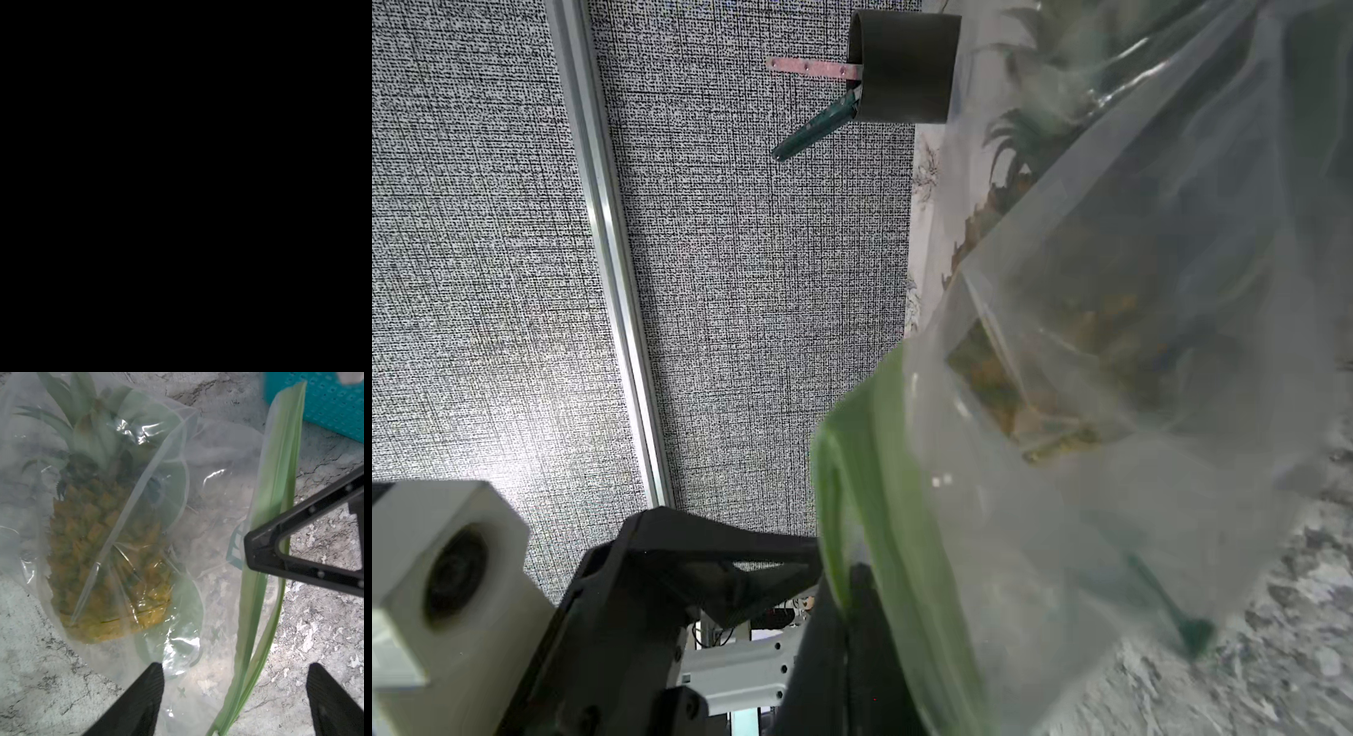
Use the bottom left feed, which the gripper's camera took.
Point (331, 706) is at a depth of 6 centimeters.
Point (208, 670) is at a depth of 25 centimeters.
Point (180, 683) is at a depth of 25 centimeters.
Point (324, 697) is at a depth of 7 centimeters.
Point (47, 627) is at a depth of 27 centimeters.
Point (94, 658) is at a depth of 26 centimeters.
